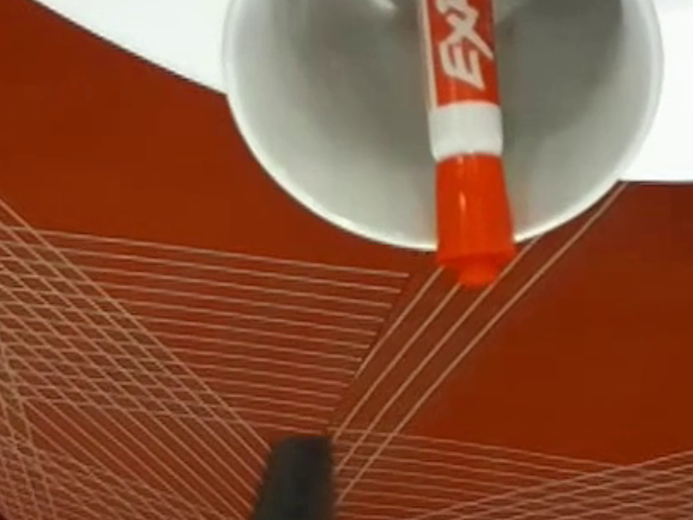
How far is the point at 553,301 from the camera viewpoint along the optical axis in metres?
0.82

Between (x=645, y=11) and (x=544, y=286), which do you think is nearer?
(x=645, y=11)

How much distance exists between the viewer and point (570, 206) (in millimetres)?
286

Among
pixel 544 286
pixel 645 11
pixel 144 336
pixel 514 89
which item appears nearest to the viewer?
pixel 645 11

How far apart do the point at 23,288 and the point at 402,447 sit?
0.29 metres

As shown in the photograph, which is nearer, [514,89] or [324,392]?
[514,89]

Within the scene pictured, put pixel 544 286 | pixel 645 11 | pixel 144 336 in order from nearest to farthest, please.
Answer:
pixel 645 11, pixel 544 286, pixel 144 336

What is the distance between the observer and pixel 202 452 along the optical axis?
960 mm

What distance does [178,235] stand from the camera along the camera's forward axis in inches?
32.00

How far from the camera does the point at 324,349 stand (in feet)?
2.85

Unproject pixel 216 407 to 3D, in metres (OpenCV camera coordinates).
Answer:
(-0.094, 0.109, 0.921)

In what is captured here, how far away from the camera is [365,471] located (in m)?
0.95

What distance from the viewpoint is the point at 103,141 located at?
770 millimetres

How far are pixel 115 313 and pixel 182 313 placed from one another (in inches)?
1.82

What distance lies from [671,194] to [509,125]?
45.7cm

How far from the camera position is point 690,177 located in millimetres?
391

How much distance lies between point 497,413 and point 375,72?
0.59m

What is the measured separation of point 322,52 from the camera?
31.9 cm

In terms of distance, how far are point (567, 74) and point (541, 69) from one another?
13 mm

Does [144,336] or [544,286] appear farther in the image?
[144,336]

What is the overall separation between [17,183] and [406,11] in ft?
1.66

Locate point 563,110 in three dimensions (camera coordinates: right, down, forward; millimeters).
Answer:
(53, -36, 305)

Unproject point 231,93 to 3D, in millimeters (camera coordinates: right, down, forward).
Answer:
(-25, -36, 278)
